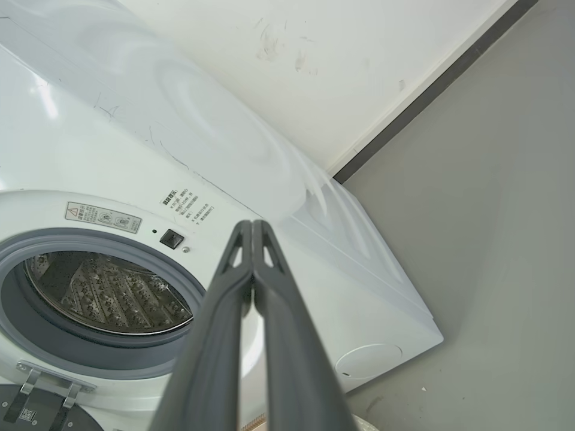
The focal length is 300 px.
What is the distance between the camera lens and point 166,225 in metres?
0.335

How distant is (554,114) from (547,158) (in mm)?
108

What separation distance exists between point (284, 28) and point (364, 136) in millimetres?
392

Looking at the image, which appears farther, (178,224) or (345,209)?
(345,209)

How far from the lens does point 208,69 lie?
0.797 m

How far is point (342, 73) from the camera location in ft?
2.785

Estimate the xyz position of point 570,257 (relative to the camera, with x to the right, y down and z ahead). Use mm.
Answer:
(420, 63, 475)

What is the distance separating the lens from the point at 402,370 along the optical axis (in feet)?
1.829

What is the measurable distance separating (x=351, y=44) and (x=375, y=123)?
0.241 m

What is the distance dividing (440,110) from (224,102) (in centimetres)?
61.0

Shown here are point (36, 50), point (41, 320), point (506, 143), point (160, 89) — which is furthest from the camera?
point (506, 143)

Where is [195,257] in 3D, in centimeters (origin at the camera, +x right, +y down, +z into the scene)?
(-11.9, 5.5, 36.9)

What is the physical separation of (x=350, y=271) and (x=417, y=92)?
689mm

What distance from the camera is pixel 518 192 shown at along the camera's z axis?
58.7 cm

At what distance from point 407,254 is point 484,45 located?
0.614 m

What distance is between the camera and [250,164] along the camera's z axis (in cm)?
43.3

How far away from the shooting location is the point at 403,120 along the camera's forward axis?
0.920 metres

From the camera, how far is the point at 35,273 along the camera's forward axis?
0.471 metres

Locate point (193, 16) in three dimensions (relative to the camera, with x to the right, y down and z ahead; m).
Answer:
(-0.241, -0.514, 0.721)

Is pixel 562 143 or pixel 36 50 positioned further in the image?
pixel 562 143

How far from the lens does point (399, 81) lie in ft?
2.864

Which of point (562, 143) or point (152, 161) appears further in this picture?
point (562, 143)

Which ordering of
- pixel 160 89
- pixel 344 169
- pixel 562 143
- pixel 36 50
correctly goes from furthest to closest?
1. pixel 344 169
2. pixel 562 143
3. pixel 160 89
4. pixel 36 50
